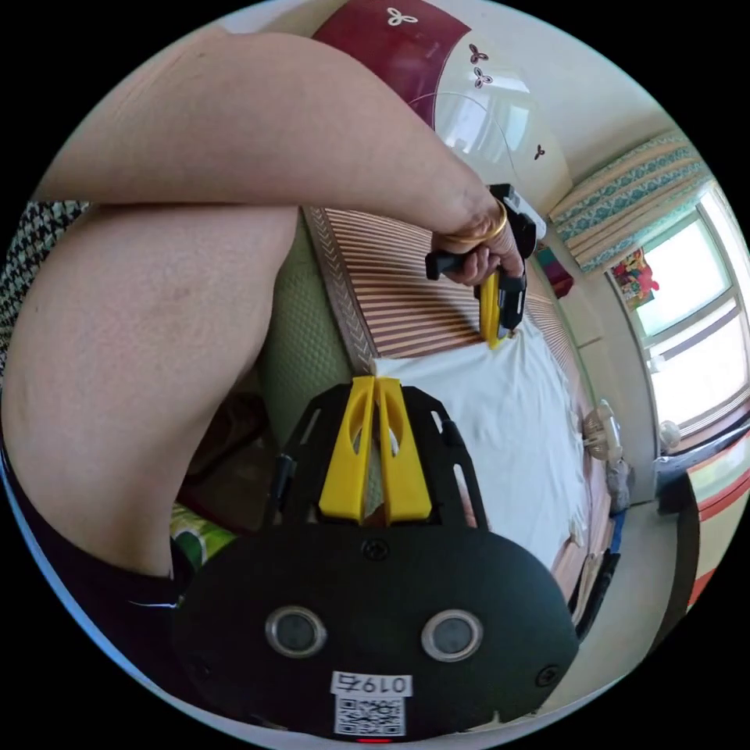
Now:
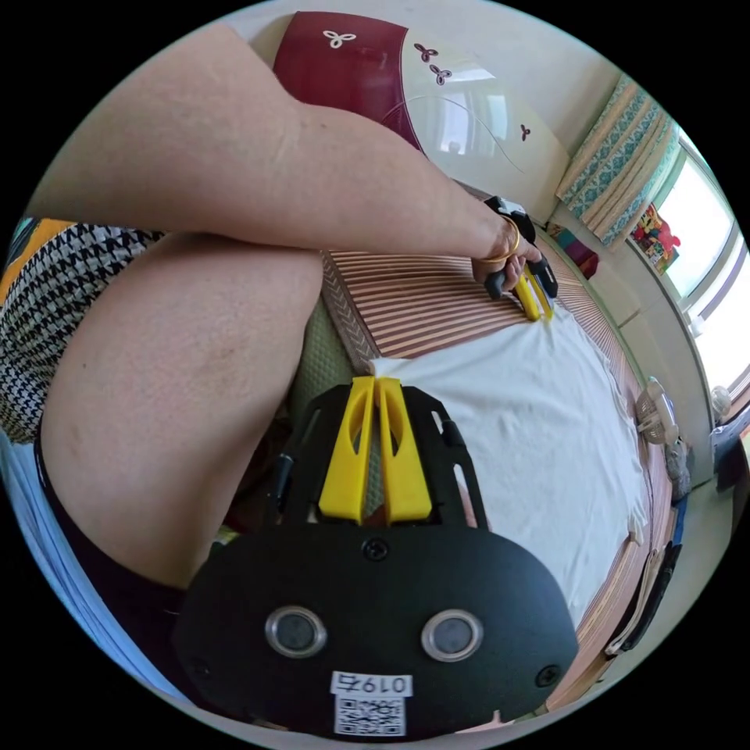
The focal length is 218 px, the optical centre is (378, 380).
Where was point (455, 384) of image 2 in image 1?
[442, 388]
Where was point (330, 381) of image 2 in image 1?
[327, 376]
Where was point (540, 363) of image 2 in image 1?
[511, 375]
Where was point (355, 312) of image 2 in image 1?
[355, 304]
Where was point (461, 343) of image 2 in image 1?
[448, 349]
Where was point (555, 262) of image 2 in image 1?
[532, 278]
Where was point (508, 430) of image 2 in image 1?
[480, 434]
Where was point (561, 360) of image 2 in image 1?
[528, 374]
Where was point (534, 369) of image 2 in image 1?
[506, 381]
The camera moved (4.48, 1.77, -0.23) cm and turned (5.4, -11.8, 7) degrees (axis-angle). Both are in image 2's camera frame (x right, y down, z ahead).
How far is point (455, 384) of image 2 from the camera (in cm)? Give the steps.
In image 1: (442, 388)
Lens distortion: small
Without the rotation = (442, 388) rotated by (-5.4, 11.8, -7) degrees = (497, 399)
Parallax in x = 497 - 455 = 42 px
Pixels from centre = 497 - 378 = 119 px
Depth = (focal length * move right - pixels from centre * move ahead) / parallax = (218 * 4.48 - 119 * (-0.23)) / 42 = (976.64 - (-27.37)) / 42 = 1004.01 / 42 = 23.9 cm
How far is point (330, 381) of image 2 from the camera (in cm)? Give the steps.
In image 1: (327, 376)
Lens distortion: small
Without the rotation = (327, 376) rotated by (-5.4, 11.8, -7) degrees = (374, 400)
Parallax in x = 374 - 330 = 44 px
Pixels from centre = 374 - 378 = -4 px
Depth = (focal length * move right - pixels from centre * move ahead) / parallax = (218 * 4.48 - (-4) * (-0.23)) / 44 = (976.64 - 0.92) / 44 = 975.72 / 44 = 22.2 cm
